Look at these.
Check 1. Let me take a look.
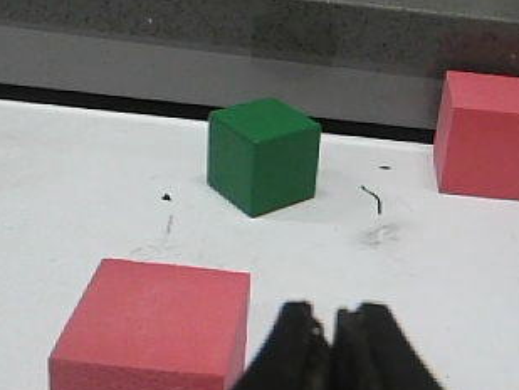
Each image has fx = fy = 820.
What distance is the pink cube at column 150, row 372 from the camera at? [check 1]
Somewhere near 28.1 centimeters.
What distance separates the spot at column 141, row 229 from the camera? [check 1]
The spot at column 141, row 229 sits about 46.4 centimeters away.
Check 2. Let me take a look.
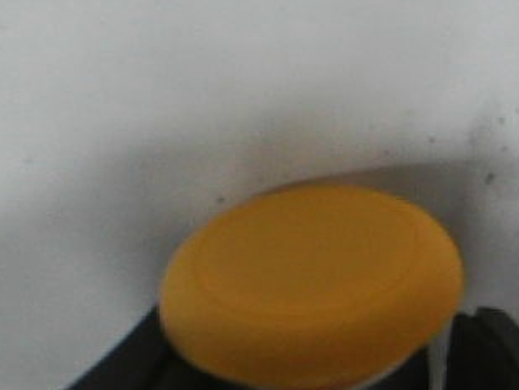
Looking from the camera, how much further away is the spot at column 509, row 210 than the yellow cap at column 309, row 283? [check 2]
2.3 centimeters farther.
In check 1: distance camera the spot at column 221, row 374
Looks like 27.9 centimeters.
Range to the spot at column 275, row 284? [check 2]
The camera is 10.3 centimeters from the spot at column 275, row 284.
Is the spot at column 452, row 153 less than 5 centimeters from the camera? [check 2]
no
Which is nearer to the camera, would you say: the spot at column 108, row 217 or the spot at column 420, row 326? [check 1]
The spot at column 420, row 326.
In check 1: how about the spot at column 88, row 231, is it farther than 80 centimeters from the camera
no
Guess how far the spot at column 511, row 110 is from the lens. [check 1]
Depth: 48.3 centimeters.
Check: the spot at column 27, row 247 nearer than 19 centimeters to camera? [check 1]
no
